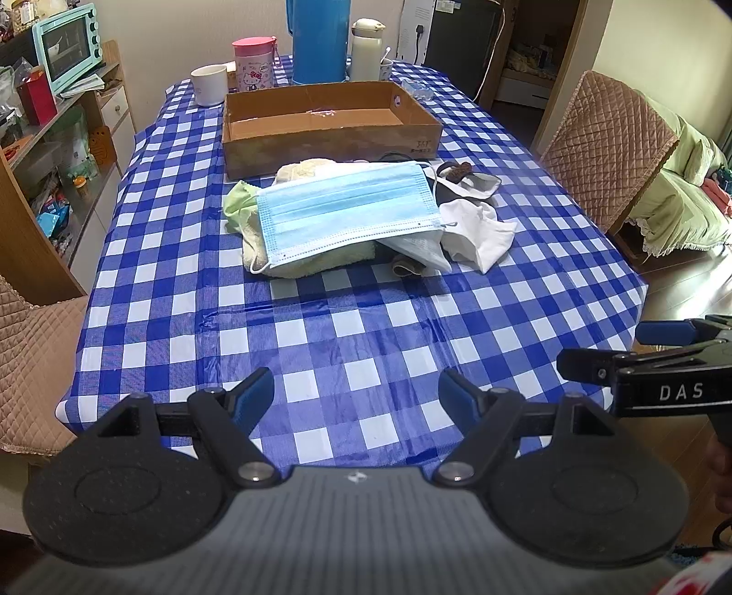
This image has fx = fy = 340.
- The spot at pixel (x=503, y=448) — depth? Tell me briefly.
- 6.7 cm or so.
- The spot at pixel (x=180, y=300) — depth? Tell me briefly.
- 33.0 cm or so.
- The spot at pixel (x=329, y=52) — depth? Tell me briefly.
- 60.8 cm or so.
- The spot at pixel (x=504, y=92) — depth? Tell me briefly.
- 276.9 cm or so.
